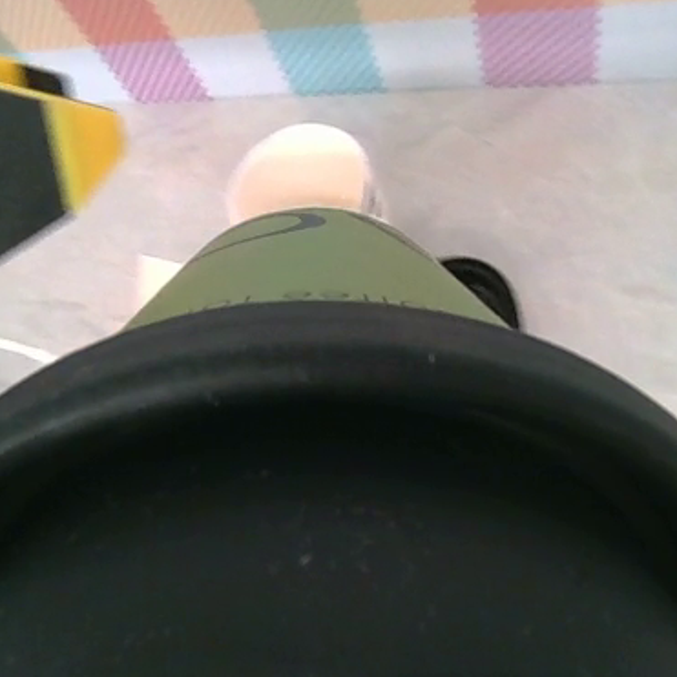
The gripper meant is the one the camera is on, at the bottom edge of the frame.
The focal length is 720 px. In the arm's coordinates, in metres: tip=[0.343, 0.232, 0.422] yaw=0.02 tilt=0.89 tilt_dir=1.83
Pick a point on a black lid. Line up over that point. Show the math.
Black lid: pixel (318, 559)
Where the gripper would land: (320, 646)
Offset right in the picture ≈ 0.013 m
Offset up in the picture ≈ 0.004 m
Picture right, in the arm's axes = (cos(yaw), sin(yaw)) = (cos(0.02), sin(0.02)) = (1.000, 0.020)
Picture up, in the arm's axes = (-sin(yaw), cos(yaw)) = (-0.020, 1.000)
Move = offset right * picture right + offset up * picture up = 0.013 * (1.000, 0.020) + 0.004 * (-0.020, 1.000) = (0.013, 0.004) m
Target = tip + move = (0.343, 0.232) + (0.013, 0.004) = (0.356, 0.236) m
Distance to move = sqrt(0.013^2 + 0.004^2) = 0.014 m
Lined up before moving (within 0.02 m)? 0.014 < 0.02, so yes
